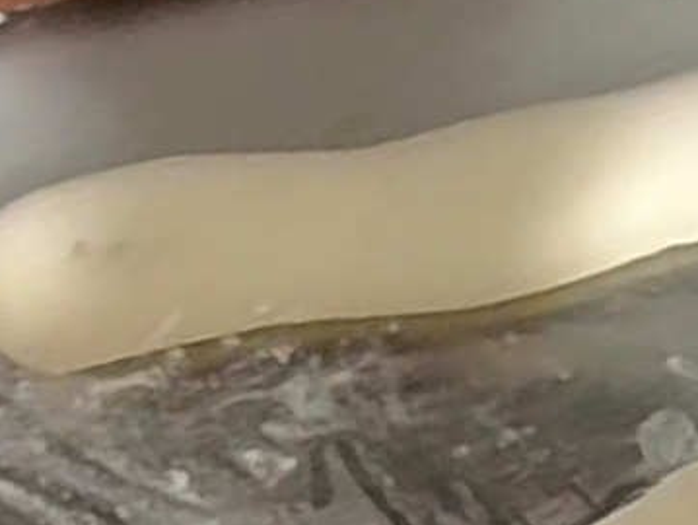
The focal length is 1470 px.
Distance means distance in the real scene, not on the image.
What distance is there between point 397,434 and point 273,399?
0.048 meters

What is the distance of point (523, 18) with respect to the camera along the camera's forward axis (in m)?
0.599

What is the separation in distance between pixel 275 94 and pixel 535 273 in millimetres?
135

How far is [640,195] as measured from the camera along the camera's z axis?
21.24 inches

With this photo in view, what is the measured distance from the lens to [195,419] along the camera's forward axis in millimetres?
543

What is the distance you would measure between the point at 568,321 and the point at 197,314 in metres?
0.141

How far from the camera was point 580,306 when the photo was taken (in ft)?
1.831

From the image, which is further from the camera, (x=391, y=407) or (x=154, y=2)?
(x=154, y=2)

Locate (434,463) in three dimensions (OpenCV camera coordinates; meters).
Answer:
(0.031, 0.074, 0.543)

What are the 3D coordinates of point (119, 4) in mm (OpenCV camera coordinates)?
(-96, -107, 609)

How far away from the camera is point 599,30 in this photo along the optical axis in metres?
0.589

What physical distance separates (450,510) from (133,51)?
0.227m

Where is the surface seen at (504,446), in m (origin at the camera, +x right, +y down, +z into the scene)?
(0.057, 0.068, 0.543)

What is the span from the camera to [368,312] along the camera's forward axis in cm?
53.3

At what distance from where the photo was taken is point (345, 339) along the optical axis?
1.825 ft

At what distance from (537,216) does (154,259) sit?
0.458 ft

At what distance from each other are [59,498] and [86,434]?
0.025 meters

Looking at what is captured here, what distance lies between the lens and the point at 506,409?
0.548 m

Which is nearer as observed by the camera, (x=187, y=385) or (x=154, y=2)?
(x=187, y=385)

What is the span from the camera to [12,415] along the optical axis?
1.780ft
